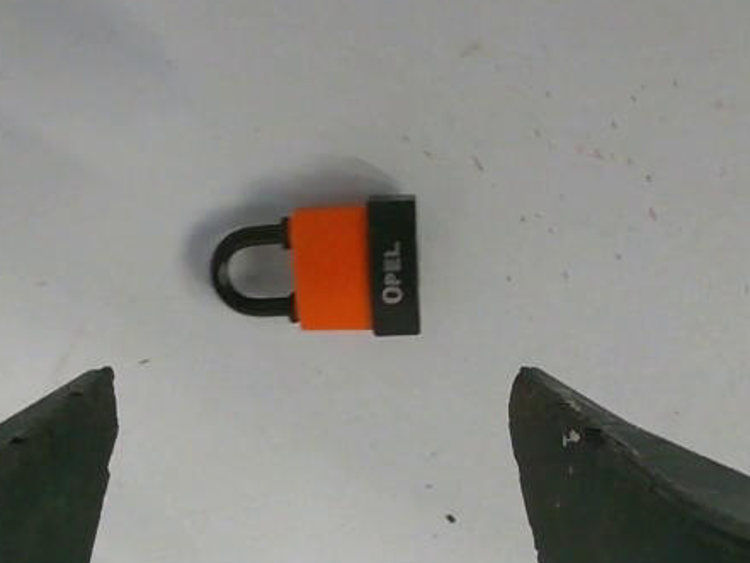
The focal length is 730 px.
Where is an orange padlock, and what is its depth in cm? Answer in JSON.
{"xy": [352, 245], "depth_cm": 23.8}
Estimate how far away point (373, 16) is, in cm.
23.8
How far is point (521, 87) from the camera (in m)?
0.24
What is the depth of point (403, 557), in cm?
29.6
